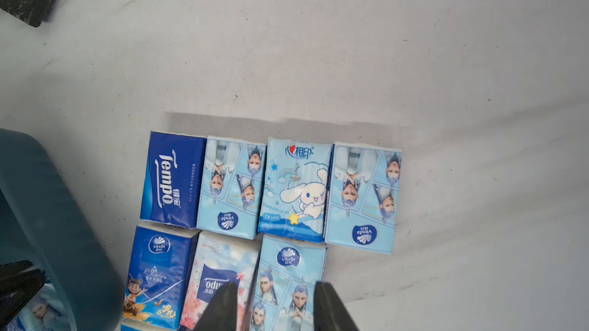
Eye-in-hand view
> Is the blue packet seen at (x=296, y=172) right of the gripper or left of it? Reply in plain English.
From what I can see, right.
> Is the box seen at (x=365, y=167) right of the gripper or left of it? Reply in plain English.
From what I can see, right.
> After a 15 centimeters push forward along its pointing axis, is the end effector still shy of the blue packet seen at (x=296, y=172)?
no
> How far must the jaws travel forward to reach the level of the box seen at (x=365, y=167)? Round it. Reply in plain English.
About 11 centimeters along the axis.
